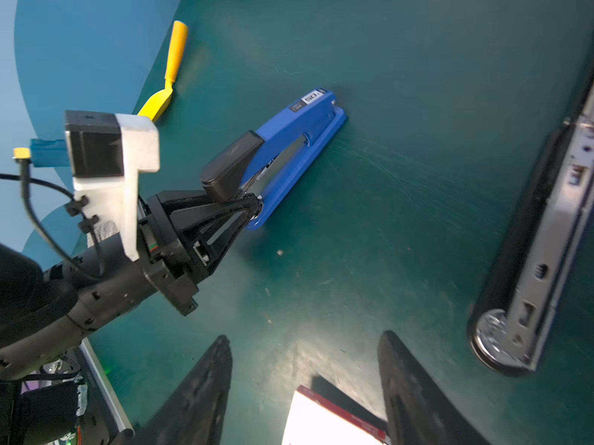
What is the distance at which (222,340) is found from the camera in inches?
3.67

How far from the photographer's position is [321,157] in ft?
0.851

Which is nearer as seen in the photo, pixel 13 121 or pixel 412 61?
pixel 412 61

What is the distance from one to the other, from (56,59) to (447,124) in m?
0.671

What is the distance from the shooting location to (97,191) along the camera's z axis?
15.4cm

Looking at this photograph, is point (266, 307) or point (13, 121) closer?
point (266, 307)

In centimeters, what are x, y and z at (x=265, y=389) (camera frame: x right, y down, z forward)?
(-2.9, 14.3, 24.1)

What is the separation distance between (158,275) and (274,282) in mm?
112

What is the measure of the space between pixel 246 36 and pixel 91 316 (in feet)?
1.300

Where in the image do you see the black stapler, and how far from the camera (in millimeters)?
[558,215], 139 millimeters

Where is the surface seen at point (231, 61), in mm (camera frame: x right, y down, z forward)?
(-106, -243, 385)

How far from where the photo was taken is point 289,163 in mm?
259

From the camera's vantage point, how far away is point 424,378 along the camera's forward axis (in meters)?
0.073

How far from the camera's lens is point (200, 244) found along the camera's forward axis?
0.210 metres

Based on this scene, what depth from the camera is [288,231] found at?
0.263 meters

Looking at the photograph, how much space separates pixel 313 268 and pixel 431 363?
0.111m

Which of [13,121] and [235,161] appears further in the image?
[13,121]

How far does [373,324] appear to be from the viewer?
0.203m
